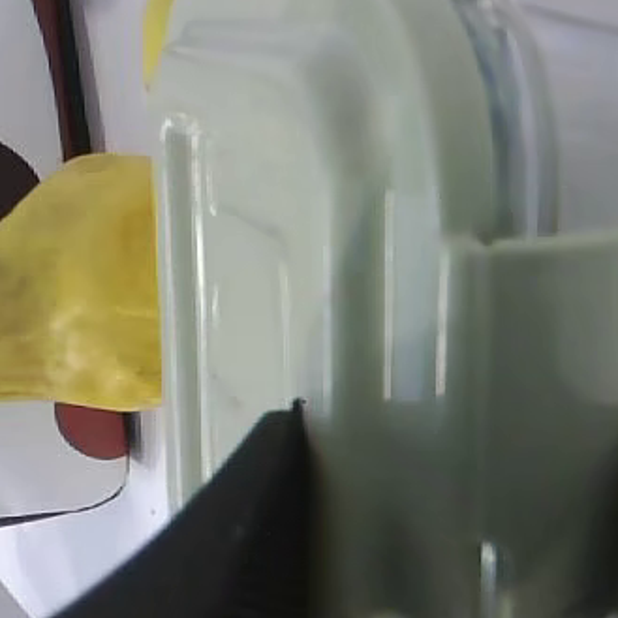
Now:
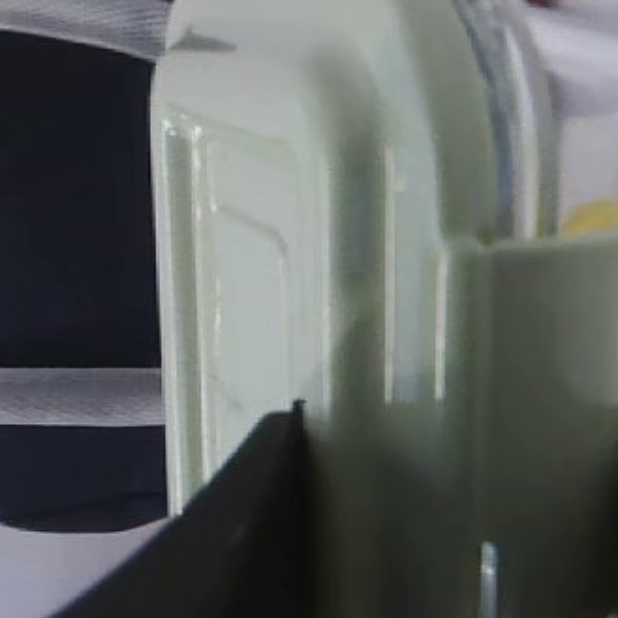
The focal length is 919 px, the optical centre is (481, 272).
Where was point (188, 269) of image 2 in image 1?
moved
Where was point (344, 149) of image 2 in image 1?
moved
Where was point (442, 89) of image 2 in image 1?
moved
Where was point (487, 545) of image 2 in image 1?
moved
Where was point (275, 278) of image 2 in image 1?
moved
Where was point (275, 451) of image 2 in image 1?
on the gripper
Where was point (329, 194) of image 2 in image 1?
moved
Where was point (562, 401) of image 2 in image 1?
moved
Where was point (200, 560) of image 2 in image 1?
on the gripper
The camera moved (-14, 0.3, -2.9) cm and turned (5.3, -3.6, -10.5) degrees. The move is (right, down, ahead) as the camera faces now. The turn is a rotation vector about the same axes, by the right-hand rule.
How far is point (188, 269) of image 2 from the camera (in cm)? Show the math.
Same point in image 1: it moved, so can't triangulate
Depth ≈ 14.4 cm
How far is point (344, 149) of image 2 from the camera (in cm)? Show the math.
Same point in image 1: it moved, so can't triangulate
Depth ≈ 9.8 cm
